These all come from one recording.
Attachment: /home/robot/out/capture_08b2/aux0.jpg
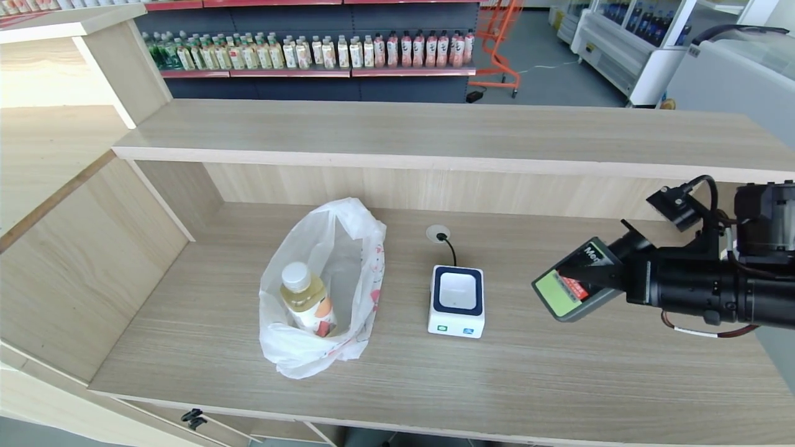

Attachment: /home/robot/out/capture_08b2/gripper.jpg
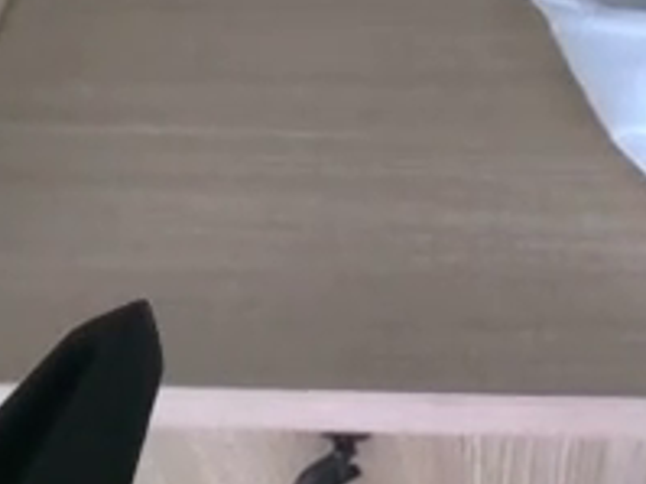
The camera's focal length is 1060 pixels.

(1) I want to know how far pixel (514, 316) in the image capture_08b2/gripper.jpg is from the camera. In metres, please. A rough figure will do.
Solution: It's about 0.41 m away.
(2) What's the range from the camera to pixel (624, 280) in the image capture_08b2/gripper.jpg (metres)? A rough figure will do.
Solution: Somewhere near 0.42 m.
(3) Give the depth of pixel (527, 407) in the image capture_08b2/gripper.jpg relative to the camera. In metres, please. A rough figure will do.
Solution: Its depth is about 0.39 m.
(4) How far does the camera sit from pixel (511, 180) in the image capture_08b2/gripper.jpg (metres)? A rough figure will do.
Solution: Estimated at 0.46 m.
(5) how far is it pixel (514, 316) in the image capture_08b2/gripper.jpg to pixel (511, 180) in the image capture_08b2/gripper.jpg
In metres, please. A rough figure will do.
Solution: 0.07 m
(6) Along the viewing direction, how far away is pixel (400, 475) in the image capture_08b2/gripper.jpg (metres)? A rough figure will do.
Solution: Maybe 0.47 m.
